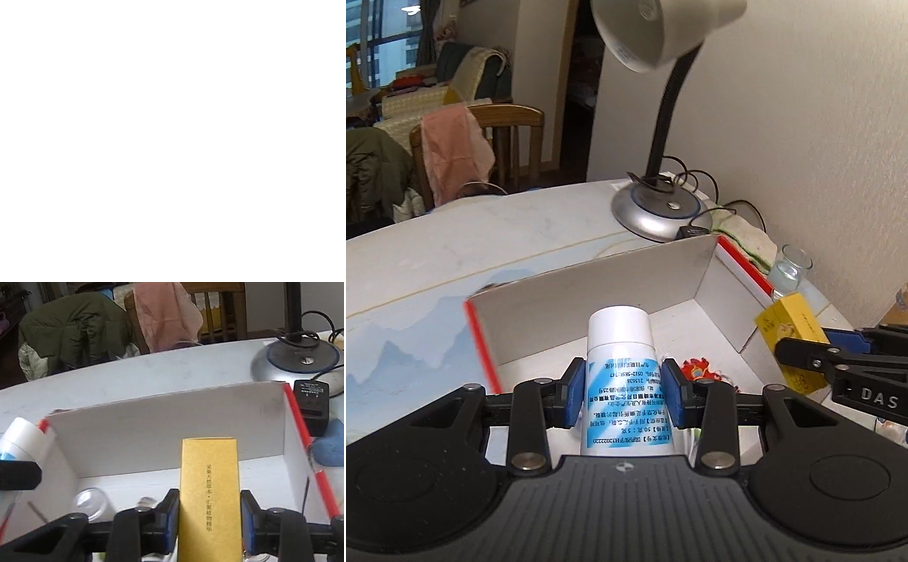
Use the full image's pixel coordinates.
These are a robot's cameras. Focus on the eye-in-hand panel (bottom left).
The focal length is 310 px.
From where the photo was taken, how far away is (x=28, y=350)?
1307 mm

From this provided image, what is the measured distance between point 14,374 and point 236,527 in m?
3.28

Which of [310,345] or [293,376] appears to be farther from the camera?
[310,345]

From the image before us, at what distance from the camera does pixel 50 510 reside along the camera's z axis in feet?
1.05

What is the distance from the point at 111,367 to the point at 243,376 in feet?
0.94

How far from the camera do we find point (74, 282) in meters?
3.10

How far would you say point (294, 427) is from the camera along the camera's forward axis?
26.9 cm

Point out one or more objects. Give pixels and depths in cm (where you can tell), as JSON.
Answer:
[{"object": "bottle", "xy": [8, 449], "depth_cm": 18.2}, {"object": "black adapter", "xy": [311, 407], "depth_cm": 36.1}, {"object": "clear round lid", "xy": [91, 502]}, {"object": "slim yellow carton", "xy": [209, 494], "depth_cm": 13.0}]

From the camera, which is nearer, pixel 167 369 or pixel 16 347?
pixel 167 369

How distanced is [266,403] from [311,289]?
2.399 ft

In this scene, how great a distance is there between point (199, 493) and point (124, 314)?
119.1 cm

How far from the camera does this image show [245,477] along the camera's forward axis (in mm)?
349

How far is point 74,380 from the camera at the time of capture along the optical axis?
0.64 m

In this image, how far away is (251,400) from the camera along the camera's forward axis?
0.32 m

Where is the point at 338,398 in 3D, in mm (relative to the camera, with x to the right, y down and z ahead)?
(252, -36, 417)

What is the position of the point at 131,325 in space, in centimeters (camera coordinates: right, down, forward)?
(-17.4, -39.7, 122.0)

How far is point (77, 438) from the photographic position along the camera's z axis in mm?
362

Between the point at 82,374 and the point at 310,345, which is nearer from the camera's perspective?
the point at 310,345
